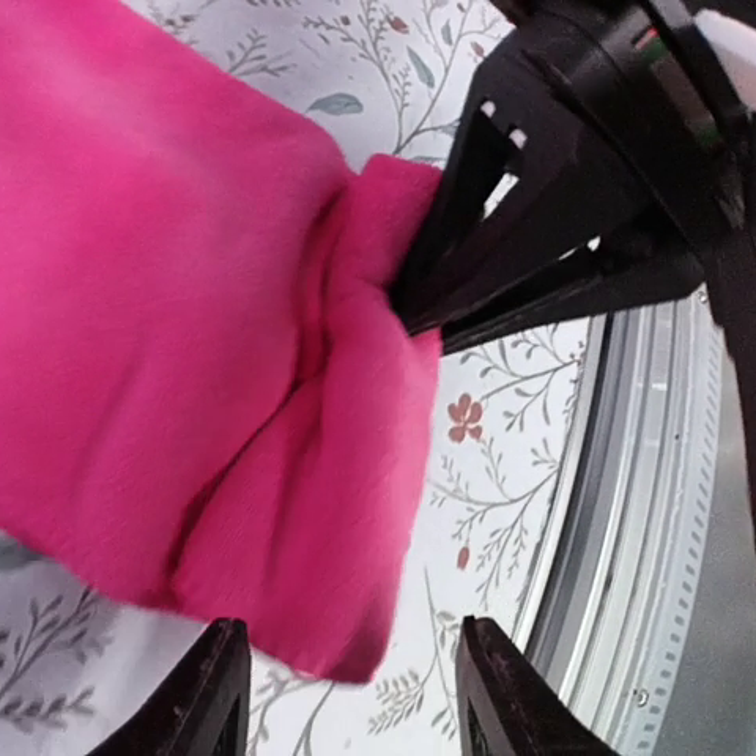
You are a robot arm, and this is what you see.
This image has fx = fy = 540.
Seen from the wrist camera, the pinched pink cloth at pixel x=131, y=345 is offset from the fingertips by 2.1 inches to the left.
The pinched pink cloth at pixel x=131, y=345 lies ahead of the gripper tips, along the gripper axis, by 1.9 inches.
